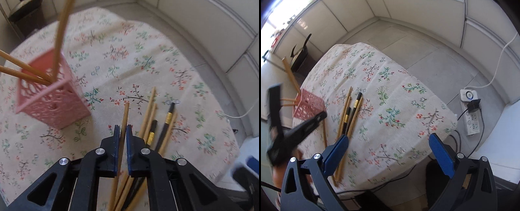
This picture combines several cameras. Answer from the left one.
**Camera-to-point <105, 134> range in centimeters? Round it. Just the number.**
18

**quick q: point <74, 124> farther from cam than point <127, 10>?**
nope

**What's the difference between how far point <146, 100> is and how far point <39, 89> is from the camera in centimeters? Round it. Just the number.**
7

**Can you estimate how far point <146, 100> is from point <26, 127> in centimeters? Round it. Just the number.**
25

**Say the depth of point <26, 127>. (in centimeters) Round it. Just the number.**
17

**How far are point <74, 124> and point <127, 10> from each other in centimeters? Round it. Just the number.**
110

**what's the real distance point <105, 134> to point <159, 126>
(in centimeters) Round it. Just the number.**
9

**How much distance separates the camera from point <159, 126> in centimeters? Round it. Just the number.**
19

